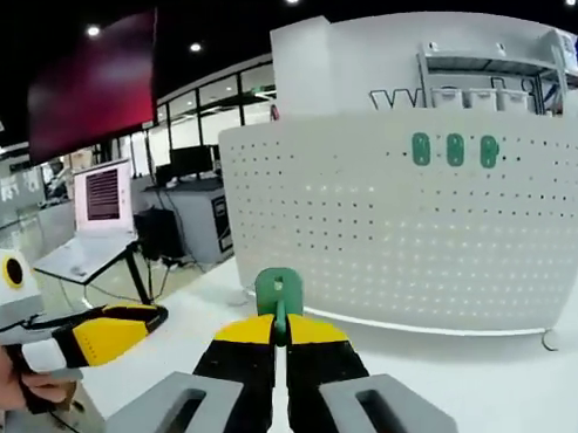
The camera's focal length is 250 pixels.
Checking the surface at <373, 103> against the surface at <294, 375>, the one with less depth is the surface at <294, 375>.
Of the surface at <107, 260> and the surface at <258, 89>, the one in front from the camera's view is the surface at <107, 260>.
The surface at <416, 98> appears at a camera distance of 2.13 m.
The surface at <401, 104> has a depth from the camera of 2.23 m.
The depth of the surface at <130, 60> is 0.44 m.
